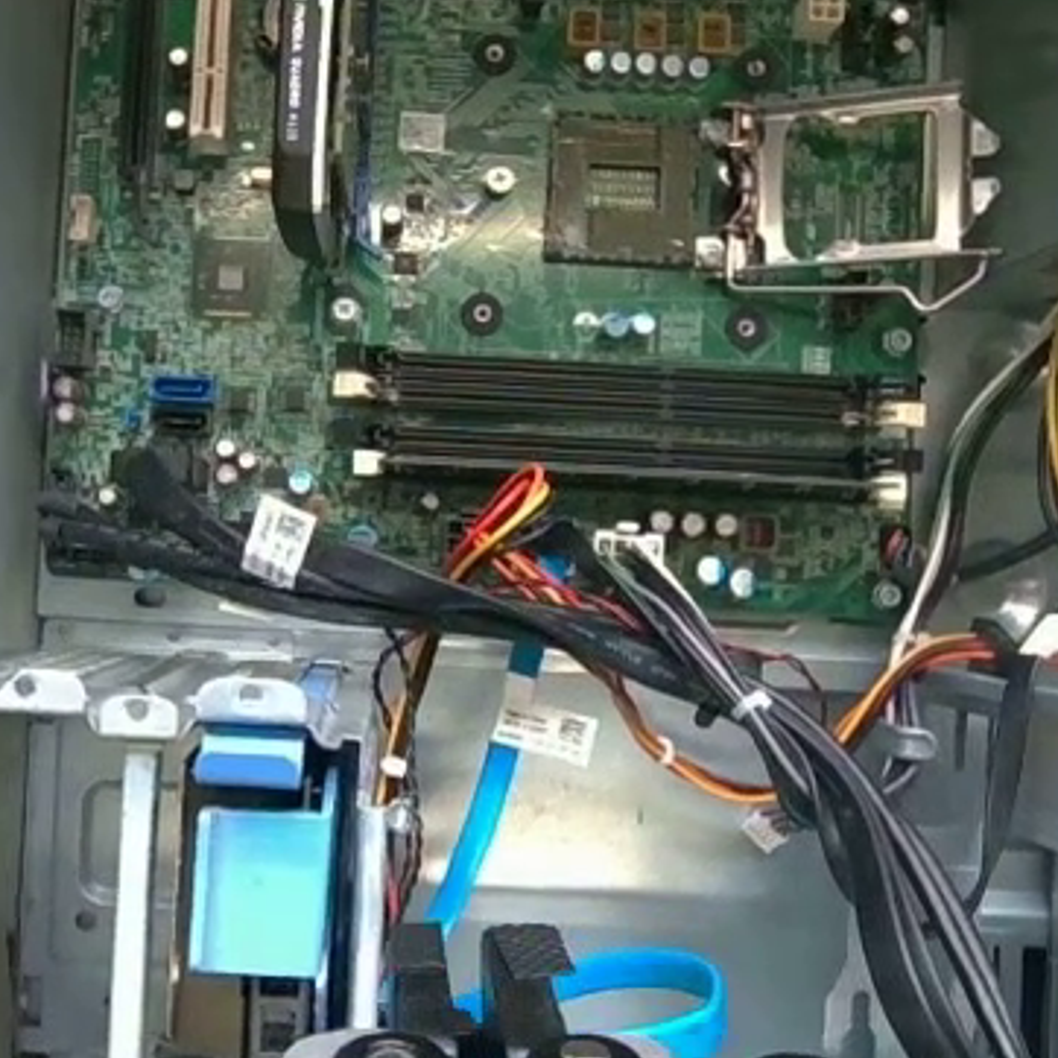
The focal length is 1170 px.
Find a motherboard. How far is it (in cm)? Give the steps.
Position in the image: (422, 80)
Edge pixels: (67, 165), (936, 225)
Size in pixels = √((936 − 67)² + (225 − 165)²) = 871 px
Actual size ≈ 24.2 cm
Distance = focal length × actual size ÷ size in pixels = 1170 × 24.2 ÷ 871 = 32.5 cm
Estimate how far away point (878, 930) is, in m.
0.231
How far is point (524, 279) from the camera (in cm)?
33.0
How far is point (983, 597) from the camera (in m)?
0.336
